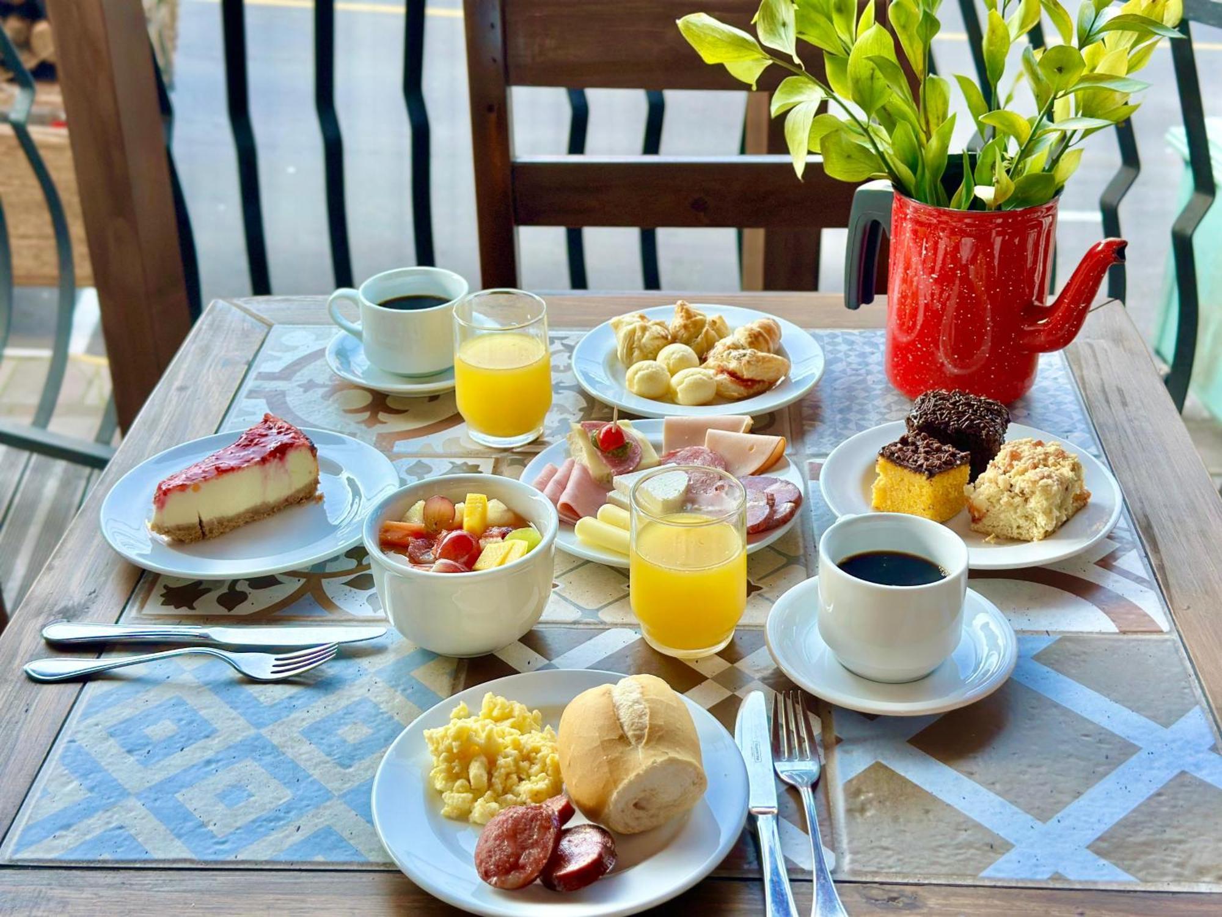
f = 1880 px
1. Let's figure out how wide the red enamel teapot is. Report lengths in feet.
0.6 ft
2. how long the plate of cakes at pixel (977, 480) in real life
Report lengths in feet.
0.6 ft
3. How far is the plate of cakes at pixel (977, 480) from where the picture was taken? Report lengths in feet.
4.1 ft
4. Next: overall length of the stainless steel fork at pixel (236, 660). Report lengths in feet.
0.6 ft
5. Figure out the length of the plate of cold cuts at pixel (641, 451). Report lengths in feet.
0.6 ft
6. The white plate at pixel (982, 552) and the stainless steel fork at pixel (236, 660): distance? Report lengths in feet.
1.6 ft
